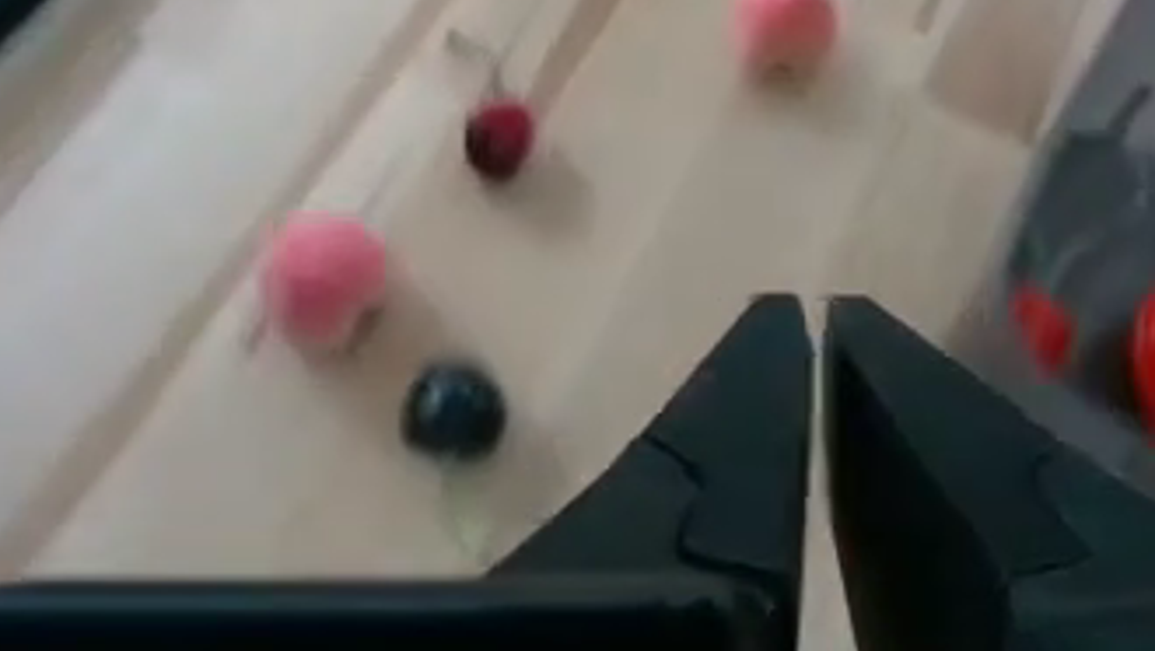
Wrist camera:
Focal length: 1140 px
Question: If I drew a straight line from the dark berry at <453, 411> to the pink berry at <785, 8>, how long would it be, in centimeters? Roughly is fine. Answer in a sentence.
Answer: The actual distance between the dark berry at <453, 411> and the pink berry at <785, 8> is close to 15 centimeters.

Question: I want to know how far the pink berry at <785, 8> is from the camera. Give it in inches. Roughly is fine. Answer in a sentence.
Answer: The pink berry at <785, 8> has a depth from the camera of 13 inches.

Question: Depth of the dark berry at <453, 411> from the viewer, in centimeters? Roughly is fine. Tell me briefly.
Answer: The depth of the dark berry at <453, 411> is 27 centimeters.

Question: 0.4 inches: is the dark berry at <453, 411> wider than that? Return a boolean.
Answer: true

